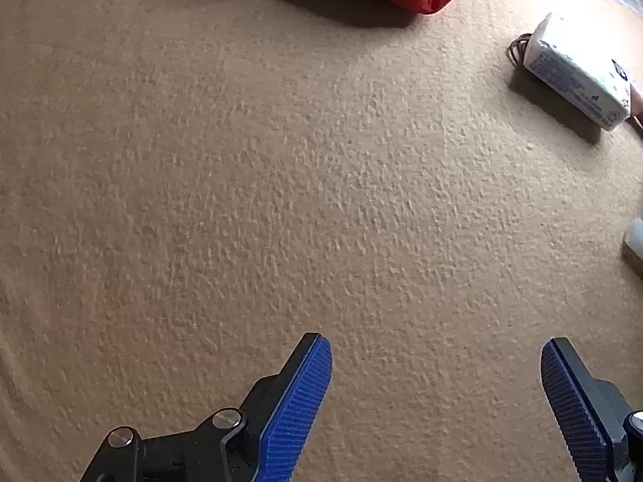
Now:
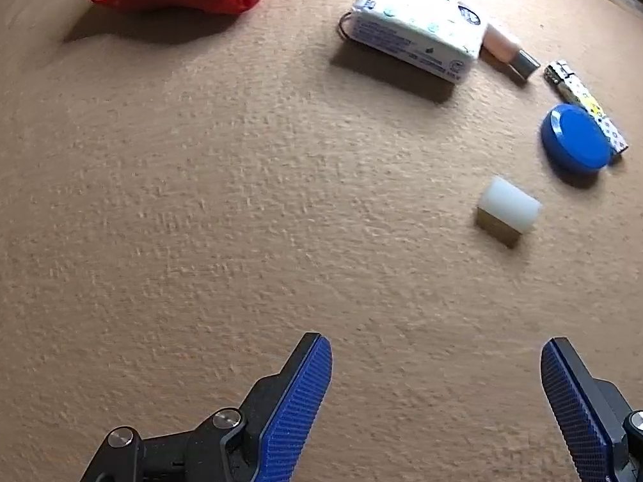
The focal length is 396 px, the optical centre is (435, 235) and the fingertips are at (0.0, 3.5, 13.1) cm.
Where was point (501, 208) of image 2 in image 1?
[641, 246]
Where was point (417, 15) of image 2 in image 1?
[588, 62]
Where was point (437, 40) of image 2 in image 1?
[604, 90]
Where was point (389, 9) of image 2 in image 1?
[568, 52]
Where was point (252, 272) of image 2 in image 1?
[462, 280]
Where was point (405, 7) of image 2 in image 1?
[578, 52]
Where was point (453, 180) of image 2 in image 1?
[607, 217]
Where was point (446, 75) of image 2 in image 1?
[600, 121]
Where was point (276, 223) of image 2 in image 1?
[481, 235]
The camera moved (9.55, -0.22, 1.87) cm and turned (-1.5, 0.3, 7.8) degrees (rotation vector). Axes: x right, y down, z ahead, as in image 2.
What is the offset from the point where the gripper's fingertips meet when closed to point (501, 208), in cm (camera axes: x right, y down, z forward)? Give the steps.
Match in image 1: (641, 246)
Lens distortion: too large to triangulate
Depth by eye ≈ 21.1 cm
Right of the camera = (x - centre x) × depth / focal length = (501 - 435) × 21.1 / 396 = 3.5 cm
Down from the camera = (y - centre y) × depth / focal length = (208 - 235) × 21.1 / 396 = -1.4 cm
Offset = (right, down, depth) - fingertips = (3.5, -1.4, 21.1) - (0.0, 3.5, 13.1) = (3.5, -4.9, 8.0) cm
If I closed now, would that point be between the fingertips? no
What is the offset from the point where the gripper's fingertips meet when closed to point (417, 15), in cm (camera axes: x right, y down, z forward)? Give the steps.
Match in image 1: (588, 62)
Lens distortion: too large to triangulate
Depth by eye ≈ 21.2 cm
Right of the camera ≈ -1.1 cm
Down from the camera ≈ -13.3 cm
Offset = (right, down, depth) - fingertips = (-1.1, -13.3, 21.2) - (0.0, 3.5, 13.1) = (-1.1, -16.8, 8.1) cm
If I closed now, would that point be between the fingertips? no
